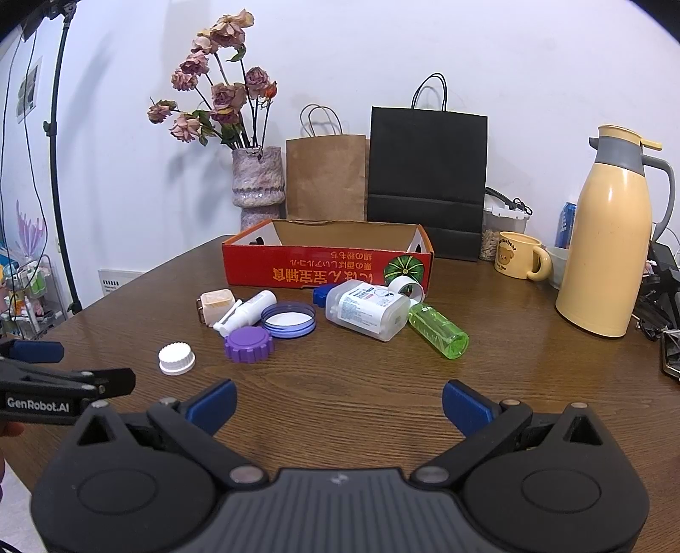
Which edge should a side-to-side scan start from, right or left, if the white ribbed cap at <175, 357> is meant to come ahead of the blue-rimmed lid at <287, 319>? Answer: left
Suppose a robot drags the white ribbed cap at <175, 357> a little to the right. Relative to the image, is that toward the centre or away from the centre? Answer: toward the centre
